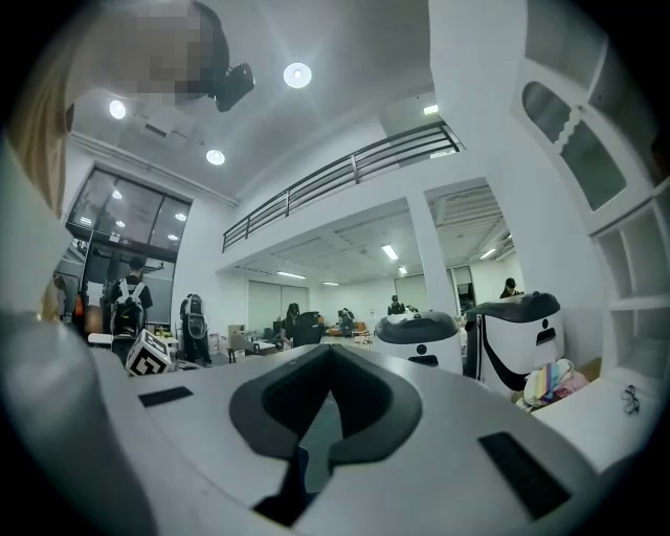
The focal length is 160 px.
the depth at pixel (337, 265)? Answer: 523 cm
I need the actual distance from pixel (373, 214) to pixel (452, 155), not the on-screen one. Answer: 134 cm
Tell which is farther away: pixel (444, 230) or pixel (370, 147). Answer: Pixel (444, 230)
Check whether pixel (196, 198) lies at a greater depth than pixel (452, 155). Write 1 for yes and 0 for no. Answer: 1
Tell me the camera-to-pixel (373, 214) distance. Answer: 218 cm
